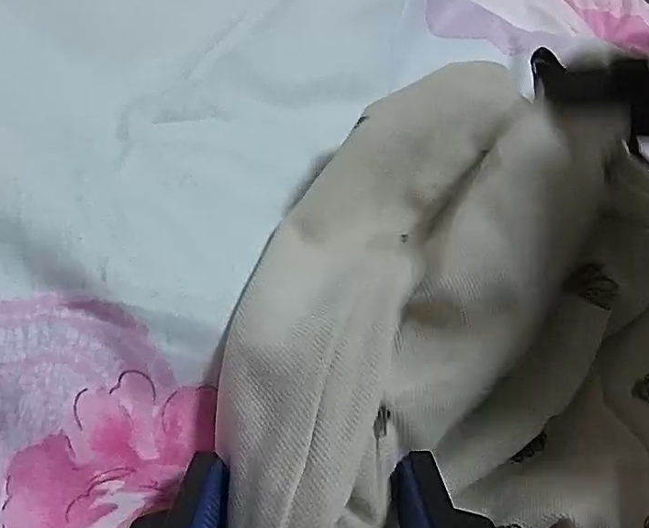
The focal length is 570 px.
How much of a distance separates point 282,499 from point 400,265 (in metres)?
0.063

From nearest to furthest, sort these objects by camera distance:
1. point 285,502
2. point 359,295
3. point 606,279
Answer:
1. point 285,502
2. point 359,295
3. point 606,279

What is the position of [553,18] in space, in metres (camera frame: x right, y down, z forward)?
(0.213, -0.233, 0.463)

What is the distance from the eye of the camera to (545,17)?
0.462 metres

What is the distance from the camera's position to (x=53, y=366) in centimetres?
11.2

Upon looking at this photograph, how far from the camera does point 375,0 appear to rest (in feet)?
0.855

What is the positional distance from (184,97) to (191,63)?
16 mm

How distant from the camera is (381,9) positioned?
261 millimetres

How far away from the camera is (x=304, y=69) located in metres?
0.207

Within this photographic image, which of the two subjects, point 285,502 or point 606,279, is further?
point 606,279

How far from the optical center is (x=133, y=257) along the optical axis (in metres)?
0.133

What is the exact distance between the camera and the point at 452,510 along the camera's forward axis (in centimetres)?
9.1

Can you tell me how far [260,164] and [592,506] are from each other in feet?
0.448

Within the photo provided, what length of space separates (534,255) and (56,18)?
0.162 metres

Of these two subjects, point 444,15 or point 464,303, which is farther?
point 444,15

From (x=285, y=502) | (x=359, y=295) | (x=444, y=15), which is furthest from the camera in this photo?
(x=444, y=15)

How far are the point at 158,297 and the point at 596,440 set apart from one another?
0.400 ft

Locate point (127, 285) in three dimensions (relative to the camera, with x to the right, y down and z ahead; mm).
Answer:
(-47, 4, 129)

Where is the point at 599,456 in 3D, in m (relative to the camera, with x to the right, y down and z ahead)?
(0.075, 0.050, 0.132)

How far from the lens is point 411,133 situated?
0.535 ft

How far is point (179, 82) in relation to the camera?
17.2cm

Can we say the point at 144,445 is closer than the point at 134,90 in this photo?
Yes

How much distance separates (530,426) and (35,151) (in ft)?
0.486
